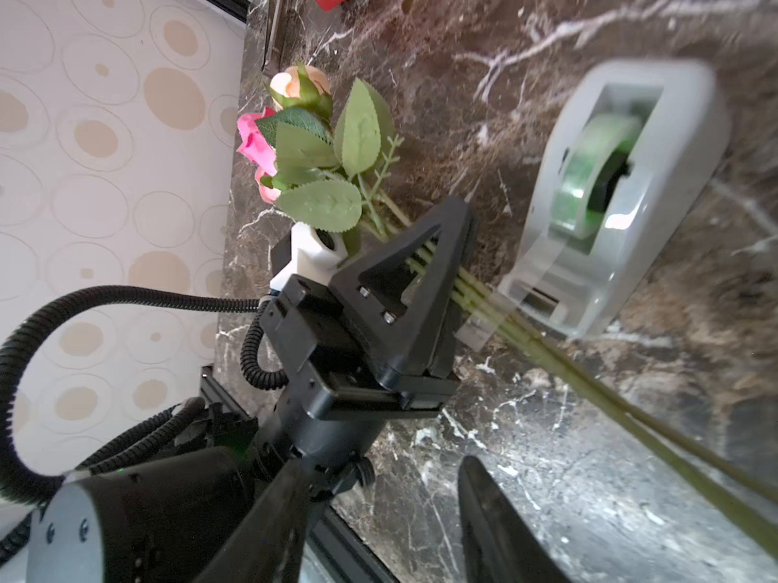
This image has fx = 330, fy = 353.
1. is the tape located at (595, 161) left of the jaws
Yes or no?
no
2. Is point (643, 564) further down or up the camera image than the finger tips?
down
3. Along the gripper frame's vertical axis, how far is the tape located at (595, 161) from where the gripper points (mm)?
72 mm up
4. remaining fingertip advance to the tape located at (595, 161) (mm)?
82 mm
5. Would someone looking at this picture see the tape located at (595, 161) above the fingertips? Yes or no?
yes
